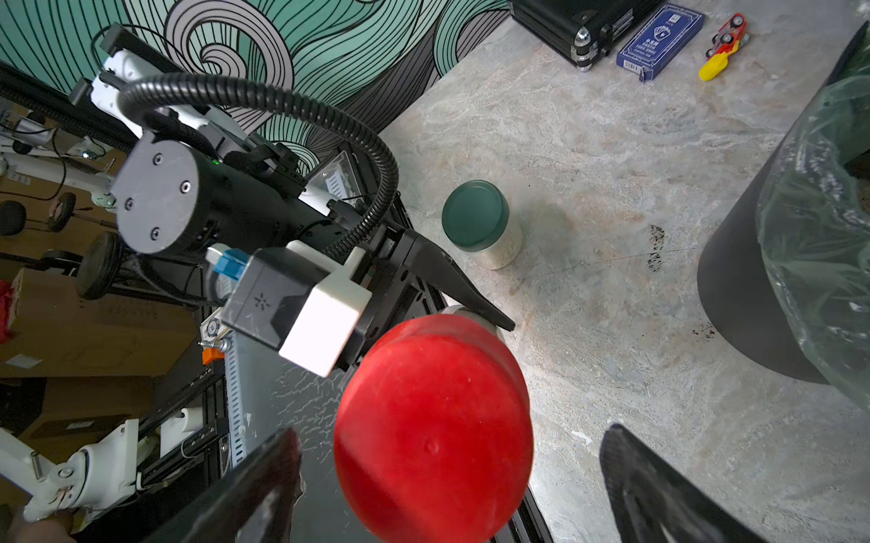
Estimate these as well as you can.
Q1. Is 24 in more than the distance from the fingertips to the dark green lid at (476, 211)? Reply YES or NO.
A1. YES

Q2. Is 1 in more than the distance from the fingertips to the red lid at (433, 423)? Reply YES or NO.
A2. YES

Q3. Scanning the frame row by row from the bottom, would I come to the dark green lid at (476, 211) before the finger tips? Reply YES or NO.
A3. NO

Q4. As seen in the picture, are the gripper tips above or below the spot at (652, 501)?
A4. above

